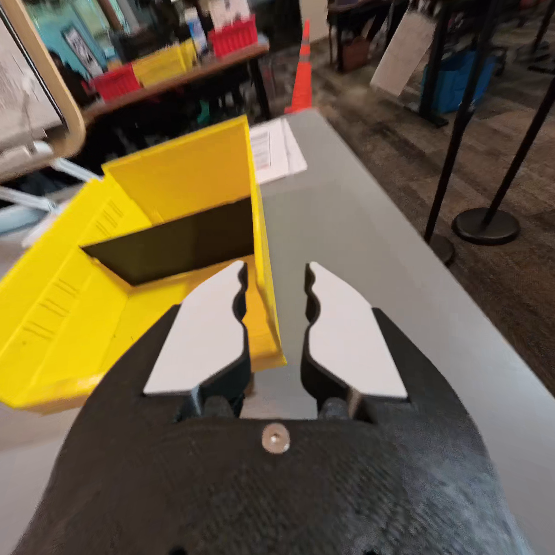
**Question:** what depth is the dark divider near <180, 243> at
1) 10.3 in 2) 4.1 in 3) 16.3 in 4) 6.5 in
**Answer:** 1

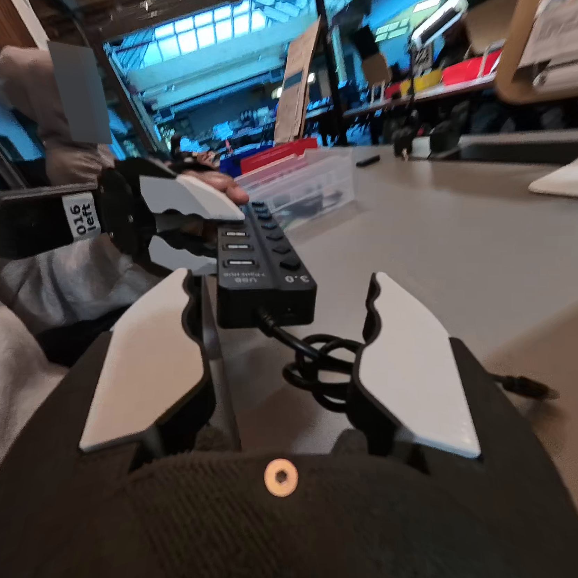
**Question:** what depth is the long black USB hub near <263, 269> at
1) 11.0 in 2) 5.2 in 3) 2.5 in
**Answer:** 2

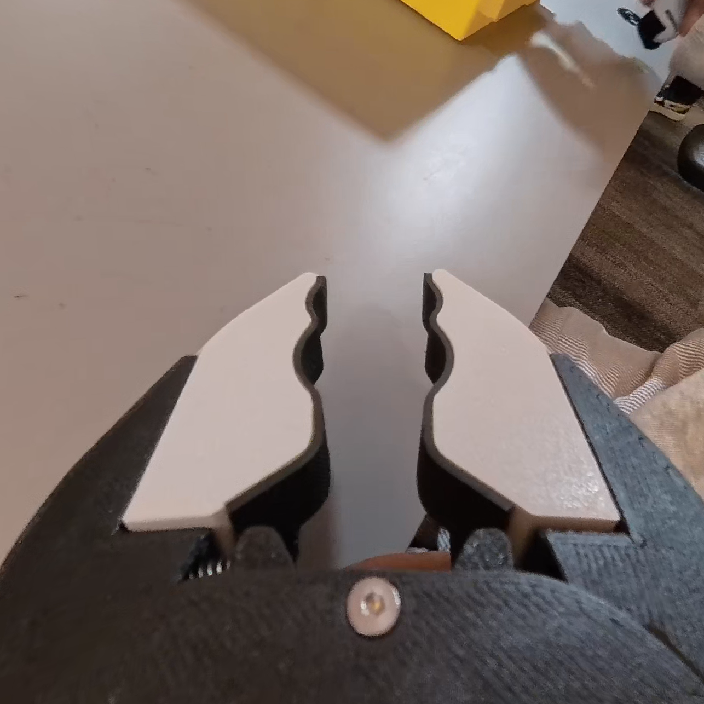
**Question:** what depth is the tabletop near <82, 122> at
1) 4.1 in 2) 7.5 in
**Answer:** 2

